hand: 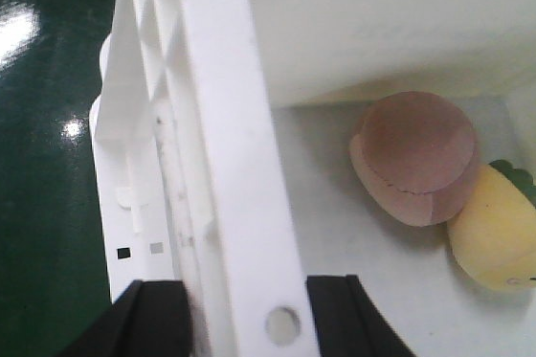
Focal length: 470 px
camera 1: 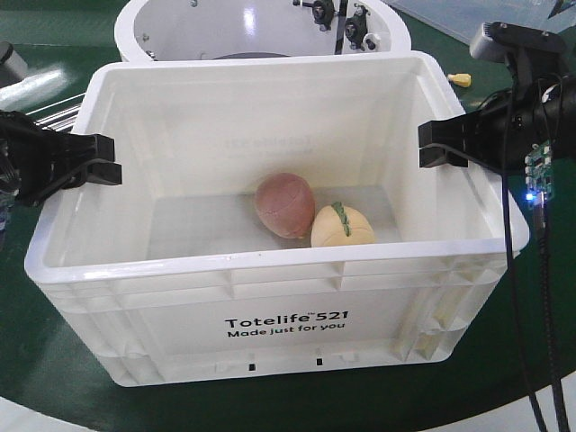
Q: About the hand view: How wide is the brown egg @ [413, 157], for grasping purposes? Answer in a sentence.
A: For the brown egg @ [413, 157], the width is 3.2 in.
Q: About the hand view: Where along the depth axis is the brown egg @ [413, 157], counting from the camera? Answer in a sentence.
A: The image puts the brown egg @ [413, 157] at a depth of 11.5 in.
